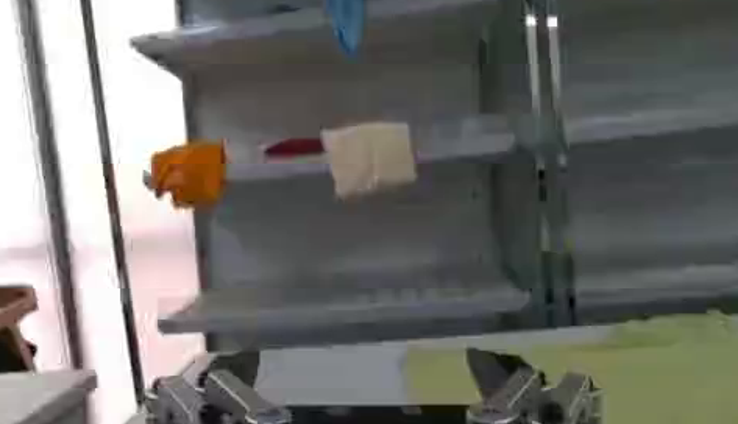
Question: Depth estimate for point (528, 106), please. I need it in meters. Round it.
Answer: 1.09

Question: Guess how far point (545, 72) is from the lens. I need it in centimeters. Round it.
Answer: 105

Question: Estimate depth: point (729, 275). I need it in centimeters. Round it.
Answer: 120

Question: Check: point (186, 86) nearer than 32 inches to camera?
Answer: no

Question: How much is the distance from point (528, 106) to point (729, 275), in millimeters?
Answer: 606

